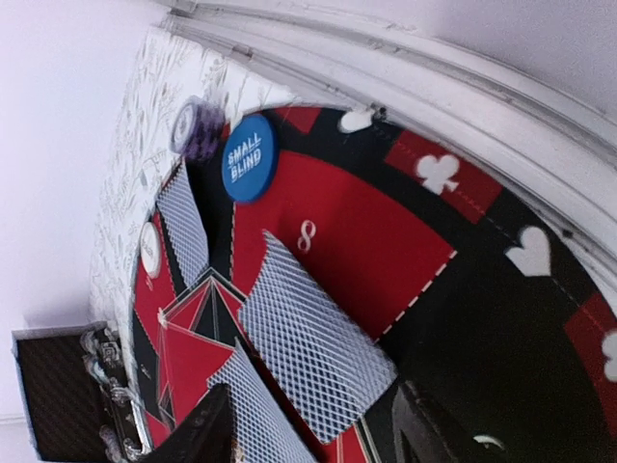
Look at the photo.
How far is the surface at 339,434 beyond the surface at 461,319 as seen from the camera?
3.3 cm
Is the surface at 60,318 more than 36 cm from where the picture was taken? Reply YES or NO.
YES
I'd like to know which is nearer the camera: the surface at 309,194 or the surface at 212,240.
the surface at 309,194
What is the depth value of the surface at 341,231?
13.1 cm
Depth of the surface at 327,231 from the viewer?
13.6 cm
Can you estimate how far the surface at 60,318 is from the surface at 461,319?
83.5 cm
